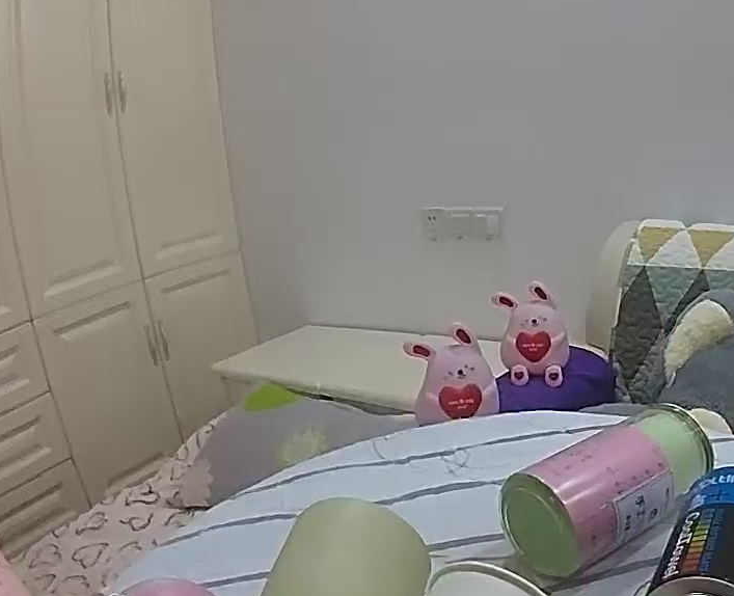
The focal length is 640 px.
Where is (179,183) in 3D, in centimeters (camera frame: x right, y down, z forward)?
(-61.8, -39.5, 203.1)

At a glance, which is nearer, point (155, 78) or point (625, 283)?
point (625, 283)

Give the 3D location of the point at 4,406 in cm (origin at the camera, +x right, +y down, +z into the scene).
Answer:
(-106.4, 24.2, 163.7)

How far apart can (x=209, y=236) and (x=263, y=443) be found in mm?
1024

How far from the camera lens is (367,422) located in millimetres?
1247

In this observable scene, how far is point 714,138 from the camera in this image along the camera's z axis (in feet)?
3.526

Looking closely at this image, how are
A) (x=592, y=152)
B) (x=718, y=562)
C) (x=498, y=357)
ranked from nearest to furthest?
(x=718, y=562) < (x=592, y=152) < (x=498, y=357)

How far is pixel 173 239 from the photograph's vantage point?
2035mm

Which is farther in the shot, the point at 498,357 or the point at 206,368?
the point at 206,368

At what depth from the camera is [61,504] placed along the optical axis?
5.755 ft

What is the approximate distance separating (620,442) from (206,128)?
1997 millimetres

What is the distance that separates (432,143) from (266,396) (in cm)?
72.2

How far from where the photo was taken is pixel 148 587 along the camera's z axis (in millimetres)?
279

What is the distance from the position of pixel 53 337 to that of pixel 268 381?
2.351 ft

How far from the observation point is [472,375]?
0.834m

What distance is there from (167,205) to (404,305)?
0.865 meters

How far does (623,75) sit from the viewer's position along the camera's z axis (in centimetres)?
117.4

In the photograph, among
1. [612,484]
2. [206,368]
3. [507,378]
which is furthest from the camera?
[206,368]

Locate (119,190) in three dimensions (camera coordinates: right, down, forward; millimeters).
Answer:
(-771, -364, 1890)

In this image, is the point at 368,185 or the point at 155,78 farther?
the point at 155,78

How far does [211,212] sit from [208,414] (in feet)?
2.237

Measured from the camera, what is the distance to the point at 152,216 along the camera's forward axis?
1.974 m

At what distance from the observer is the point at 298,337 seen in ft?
6.249
